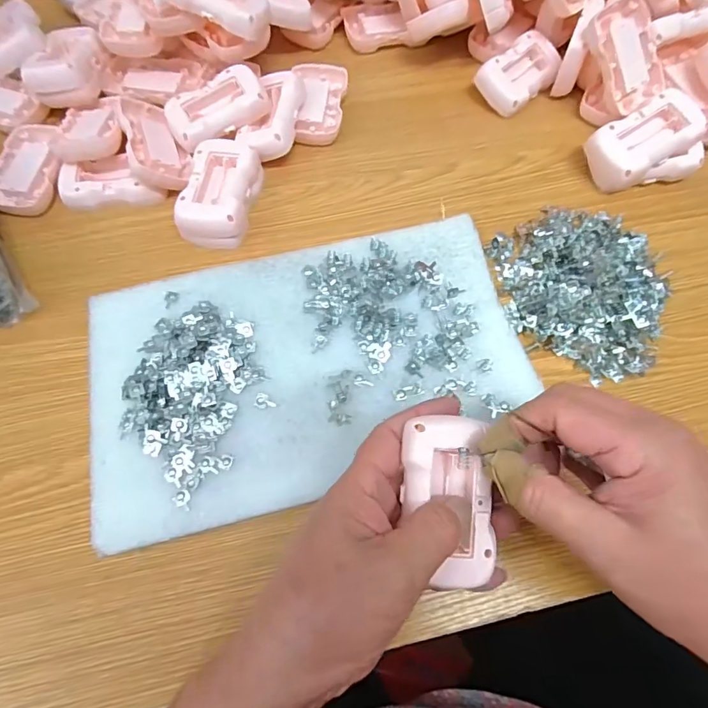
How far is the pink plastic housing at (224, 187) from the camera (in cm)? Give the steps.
Edges: (236, 141), (201, 246)
Actual span ≈ 9.0 cm
Span in pixels = √((236 − 201)² + (246 − 141)²) = 111 px
Focal length ≈ 450 px
Depth = focal length × actual span / span in pixels = 450 × 9.0 / 111 = 36.5 cm
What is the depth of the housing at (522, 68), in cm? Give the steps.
Edges: (484, 99), (554, 46)
Actual span ≈ 8.3 cm
Span in pixels = √((554 − 484)² + (99 − 46)²) = 88 px
Depth = focal length × actual span / span in pixels = 450 × 8.3 / 88 = 42.4 cm
